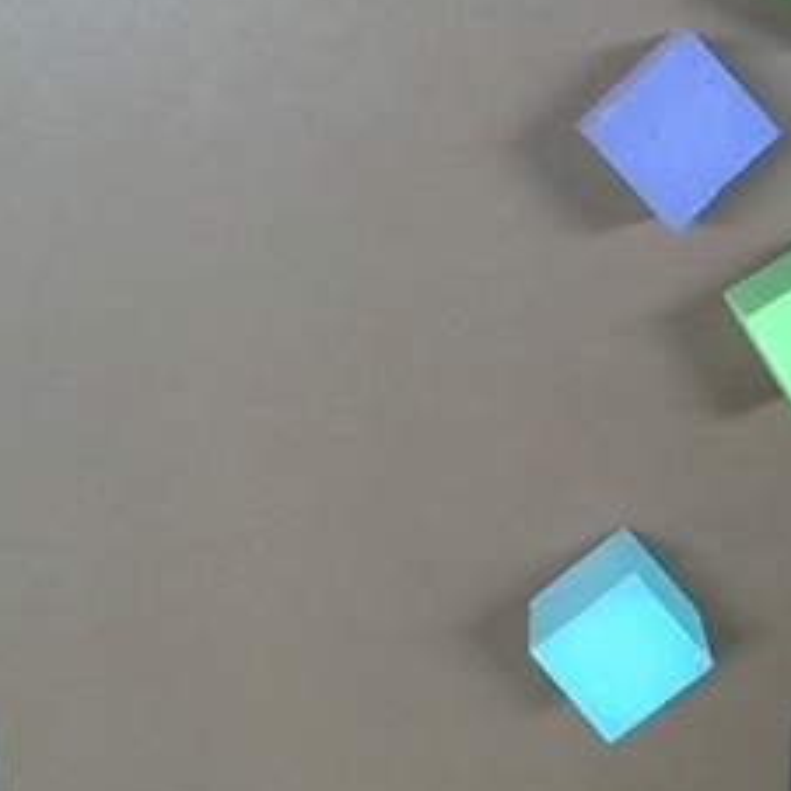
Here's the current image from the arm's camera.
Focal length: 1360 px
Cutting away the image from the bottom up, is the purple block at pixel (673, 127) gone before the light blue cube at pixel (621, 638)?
No
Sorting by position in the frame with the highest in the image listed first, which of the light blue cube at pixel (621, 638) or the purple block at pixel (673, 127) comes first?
The purple block
